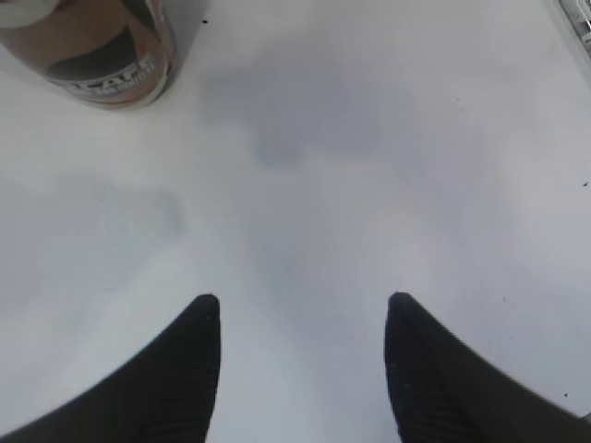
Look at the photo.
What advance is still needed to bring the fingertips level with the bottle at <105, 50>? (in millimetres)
56 mm.
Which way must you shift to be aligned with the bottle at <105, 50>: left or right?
Left.
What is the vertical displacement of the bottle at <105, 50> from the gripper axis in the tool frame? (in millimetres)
Up: 67 mm.
